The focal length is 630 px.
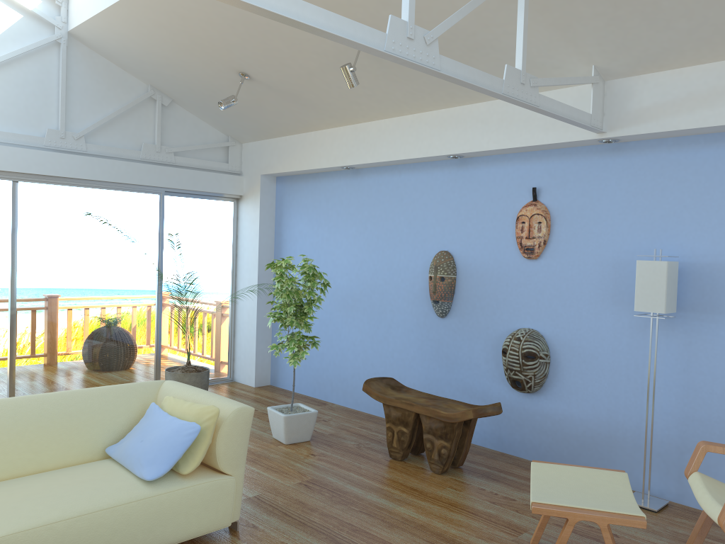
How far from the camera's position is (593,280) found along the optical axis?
4146 millimetres

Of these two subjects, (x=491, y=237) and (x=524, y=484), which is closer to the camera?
(x=524, y=484)

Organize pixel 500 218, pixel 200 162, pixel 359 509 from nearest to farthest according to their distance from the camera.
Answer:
pixel 359 509 → pixel 500 218 → pixel 200 162

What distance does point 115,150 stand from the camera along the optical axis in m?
5.74

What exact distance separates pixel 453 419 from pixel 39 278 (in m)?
3.70

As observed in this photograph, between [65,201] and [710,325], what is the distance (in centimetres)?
504

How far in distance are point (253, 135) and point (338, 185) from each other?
1.16 m

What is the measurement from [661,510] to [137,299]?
4.66 metres

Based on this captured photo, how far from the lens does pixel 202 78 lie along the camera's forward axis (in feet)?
18.0

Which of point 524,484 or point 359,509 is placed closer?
point 359,509

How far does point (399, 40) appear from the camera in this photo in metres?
2.56

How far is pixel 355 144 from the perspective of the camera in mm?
5462

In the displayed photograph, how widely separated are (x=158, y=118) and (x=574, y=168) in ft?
12.8

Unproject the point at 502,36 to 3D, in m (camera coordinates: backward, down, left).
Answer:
(-3.77, -1.41, -0.84)

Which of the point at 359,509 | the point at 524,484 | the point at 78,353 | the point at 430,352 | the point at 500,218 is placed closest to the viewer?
the point at 359,509

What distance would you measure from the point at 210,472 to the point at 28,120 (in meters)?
3.72

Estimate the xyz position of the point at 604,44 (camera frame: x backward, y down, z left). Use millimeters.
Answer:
(-3579, -1293, -1378)

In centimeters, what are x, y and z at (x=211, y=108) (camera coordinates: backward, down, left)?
(-605, -157, 146)

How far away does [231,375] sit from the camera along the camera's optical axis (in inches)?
267

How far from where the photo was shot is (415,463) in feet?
14.2

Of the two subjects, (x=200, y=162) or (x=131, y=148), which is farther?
(x=200, y=162)

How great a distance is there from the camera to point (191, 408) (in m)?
3.15

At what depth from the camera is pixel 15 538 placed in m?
2.40
